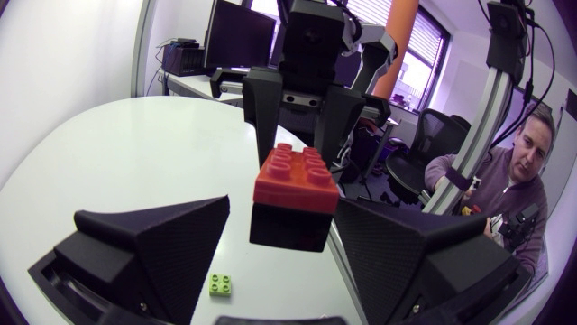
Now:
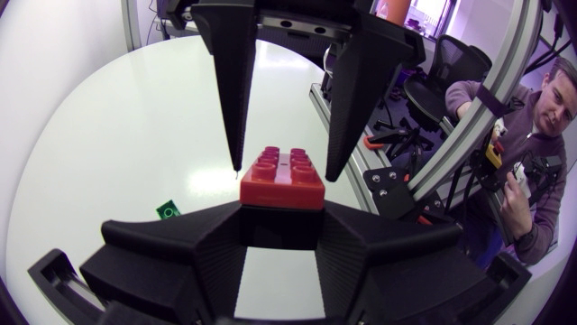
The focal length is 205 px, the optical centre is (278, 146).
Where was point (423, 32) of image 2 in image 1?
[407, 107]
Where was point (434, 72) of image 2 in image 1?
[416, 146]
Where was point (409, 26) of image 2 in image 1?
[394, 101]
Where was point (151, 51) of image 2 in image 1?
[152, 102]
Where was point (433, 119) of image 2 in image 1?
[413, 192]
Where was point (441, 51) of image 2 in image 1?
[423, 124]
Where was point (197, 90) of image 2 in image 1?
[194, 155]
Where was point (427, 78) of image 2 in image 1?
[409, 152]
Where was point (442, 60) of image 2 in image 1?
[424, 133]
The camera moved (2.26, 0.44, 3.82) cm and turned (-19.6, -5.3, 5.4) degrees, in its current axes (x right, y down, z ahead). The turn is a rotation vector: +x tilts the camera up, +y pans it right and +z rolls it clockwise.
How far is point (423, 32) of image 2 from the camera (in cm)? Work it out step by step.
Match in image 1: (407, 107)
Lens distortion: too large to triangulate
Depth ≈ 242.5 cm
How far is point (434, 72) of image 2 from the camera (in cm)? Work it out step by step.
Match in image 1: (416, 146)
Lens distortion: too large to triangulate
Depth ≈ 124.8 cm
